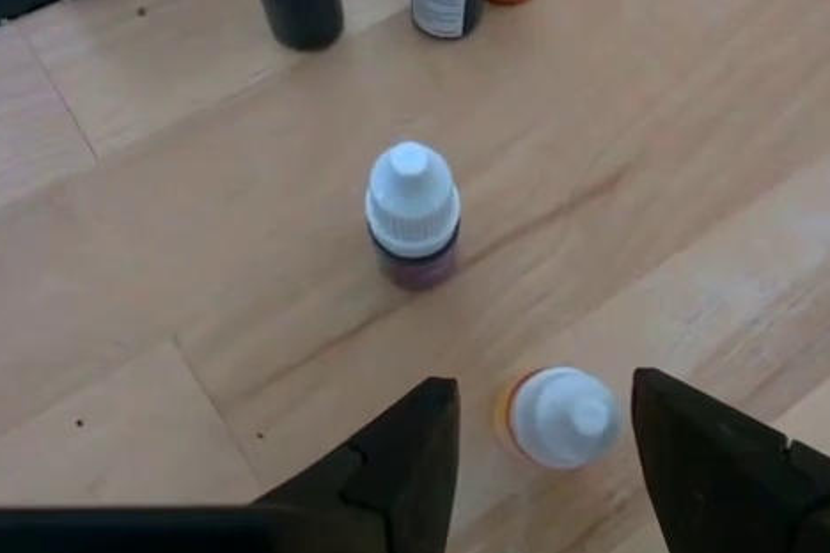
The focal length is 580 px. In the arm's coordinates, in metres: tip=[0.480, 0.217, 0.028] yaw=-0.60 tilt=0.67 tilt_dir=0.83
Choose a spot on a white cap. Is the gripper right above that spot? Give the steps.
White cap: pixel (557, 417)
Going straight down, the gripper lands at: (547, 389)
Gap right in the image ≈ -0.003 m
Gap up in the image ≈ -0.007 m
Image right, in the arm's axes = (cos(yaw), sin(yaw)) = (cos(-0.60), sin(-0.60)) = (0.825, -0.565)
Image up, in the arm's axes = (-sin(yaw), cos(yaw)) = (0.565, 0.825)
Move = gap right * image right + gap up * image up = -0.003 * (0.825, -0.565) + (-0.007) * (0.565, 0.825) = (-0.006, -0.004) m
Target = tip + move = (0.480, 0.217) + (-0.006, -0.004) = (0.474, 0.213) m
Distance to move = sqrt((-0.006)^2 + (-0.004)^2) = 0.007 m
Lined up (within 0.02 m)? 0.007 < 0.02, so yes
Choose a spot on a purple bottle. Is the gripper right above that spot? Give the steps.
Purple bottle: pixel (410, 215)
Going straight down, the gripper lands at: (547, 389)
Gap right in the image ≈ -0.026 m
Gap up in the image ≈ 0.028 m
Image right, in the arm's axes = (cos(yaw), sin(yaw)) = (cos(-0.60), sin(-0.60)) = (0.825, -0.565)
Image up, in the arm's axes = (-sin(yaw), cos(yaw)) = (0.565, 0.825)
Move = gap right * image right + gap up * image up = -0.026 * (0.825, -0.565) + 0.028 * (0.565, 0.825) = (-0.006, 0.038) m
Target = tip + move = (0.480, 0.217) + (-0.006, 0.038) = (0.474, 0.255) m
Distance to move = sqrt((-0.006)^2 + 0.038^2) = 0.038 m
Lined up (within 0.02 m)? 0.038 >= 0.02, so no
